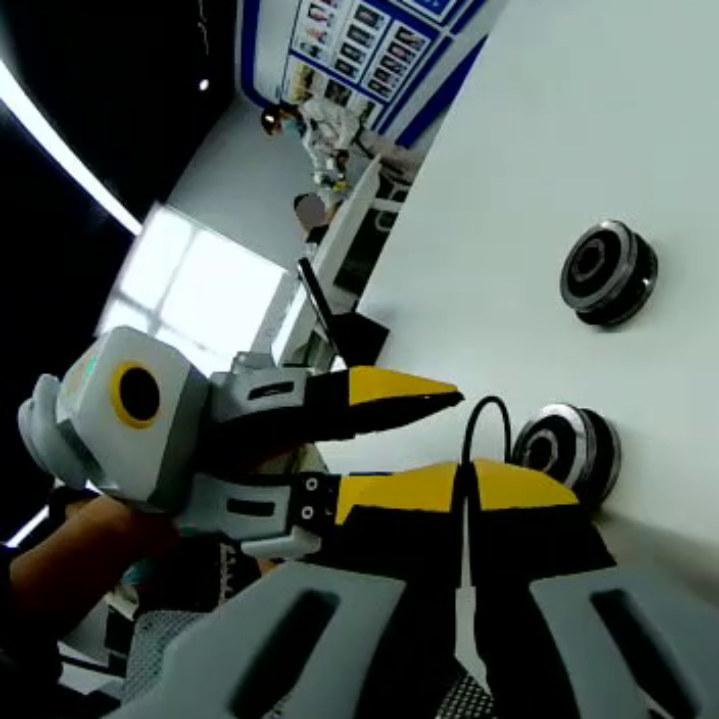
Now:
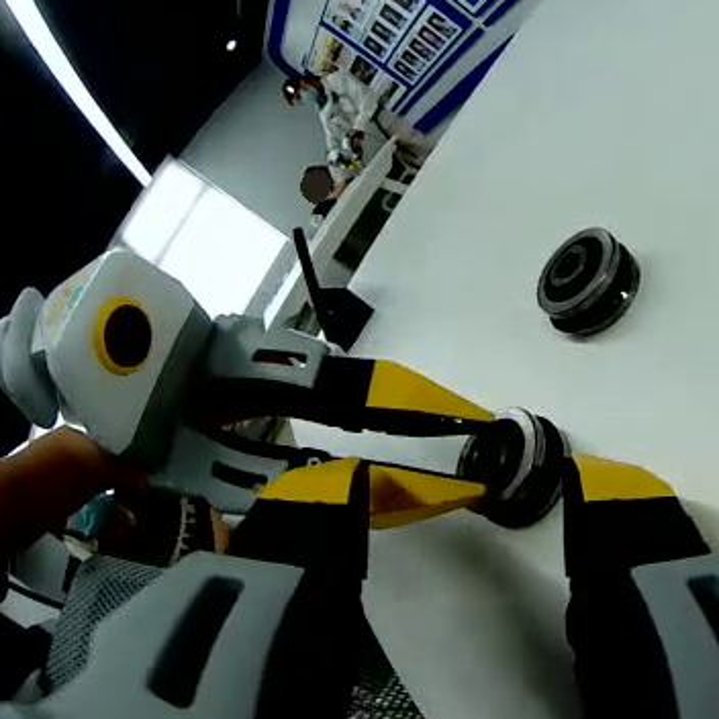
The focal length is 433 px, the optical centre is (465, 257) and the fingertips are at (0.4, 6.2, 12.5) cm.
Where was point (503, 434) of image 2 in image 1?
[552, 429]
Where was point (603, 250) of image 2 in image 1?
[620, 241]
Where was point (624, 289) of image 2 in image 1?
[644, 276]
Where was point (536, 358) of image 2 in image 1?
[568, 353]
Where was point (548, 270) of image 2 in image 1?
[569, 267]
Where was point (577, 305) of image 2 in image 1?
[603, 297]
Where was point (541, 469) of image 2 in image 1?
[596, 459]
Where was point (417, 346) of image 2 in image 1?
[437, 358]
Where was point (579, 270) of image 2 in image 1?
[600, 264]
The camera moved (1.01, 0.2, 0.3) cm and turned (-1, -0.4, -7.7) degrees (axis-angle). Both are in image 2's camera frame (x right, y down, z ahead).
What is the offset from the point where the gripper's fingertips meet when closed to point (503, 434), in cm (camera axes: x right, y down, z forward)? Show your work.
In image 1: (552, 429)
Lens distortion: too large to triangulate
Estimated depth ≈ 14.1 cm
Right of the camera ≈ 1.3 cm
Down from the camera ≈ 6.1 cm
From the fingertips = (right, down, depth) - fingertips = (1.3, 6.1, 14.1) - (0.4, 6.2, 12.5) = (0.9, -0.1, 1.6) cm
If I closed now, would that point be between the fingertips? no
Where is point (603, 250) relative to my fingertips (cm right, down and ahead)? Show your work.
In image 1: (620, 241)
Lens distortion: too large to triangulate
Estimated depth ≈ 16.0 cm
Right of the camera ≈ 5.3 cm
Down from the camera ≈ -0.3 cm
From the fingertips = (right, down, depth) - fingertips = (5.3, -0.3, 16.0) - (0.4, 6.2, 12.5) = (4.9, -6.5, 3.5) cm
If I closed now, would that point be between the fingertips? no
